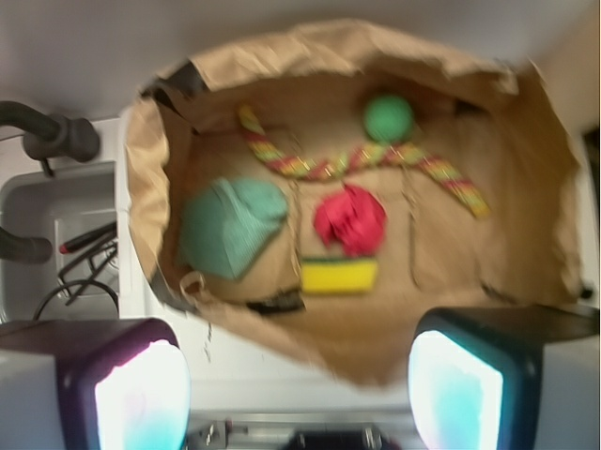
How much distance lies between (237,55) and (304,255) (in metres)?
0.164

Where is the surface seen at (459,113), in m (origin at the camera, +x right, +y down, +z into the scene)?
(0.154, -0.102, 0.265)

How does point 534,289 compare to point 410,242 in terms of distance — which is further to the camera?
point 410,242

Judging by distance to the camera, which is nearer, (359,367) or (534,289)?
(359,367)

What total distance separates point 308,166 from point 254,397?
21.2cm

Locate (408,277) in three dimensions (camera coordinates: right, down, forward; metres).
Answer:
(0.109, 0.043, 0.272)

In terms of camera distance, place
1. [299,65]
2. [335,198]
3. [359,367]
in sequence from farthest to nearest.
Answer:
[335,198] > [299,65] > [359,367]

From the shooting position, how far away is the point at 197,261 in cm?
25.9

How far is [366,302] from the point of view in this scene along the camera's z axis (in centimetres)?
26.9

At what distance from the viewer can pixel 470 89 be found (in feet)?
0.622

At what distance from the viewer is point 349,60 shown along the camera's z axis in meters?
0.186

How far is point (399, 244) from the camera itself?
274mm

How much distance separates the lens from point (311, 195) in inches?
10.93

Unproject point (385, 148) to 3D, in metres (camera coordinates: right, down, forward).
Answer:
(0.084, -0.068, 0.260)

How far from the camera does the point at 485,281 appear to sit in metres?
0.251

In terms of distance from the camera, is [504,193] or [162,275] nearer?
[162,275]

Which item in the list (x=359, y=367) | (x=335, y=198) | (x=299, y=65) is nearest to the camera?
(x=359, y=367)

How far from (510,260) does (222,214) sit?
0.238 meters

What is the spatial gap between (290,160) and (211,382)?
214mm

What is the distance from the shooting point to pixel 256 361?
27.9 centimetres

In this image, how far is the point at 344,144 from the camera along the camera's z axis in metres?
0.278

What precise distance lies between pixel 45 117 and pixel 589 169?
0.529 metres

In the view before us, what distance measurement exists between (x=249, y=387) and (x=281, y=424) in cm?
4.3
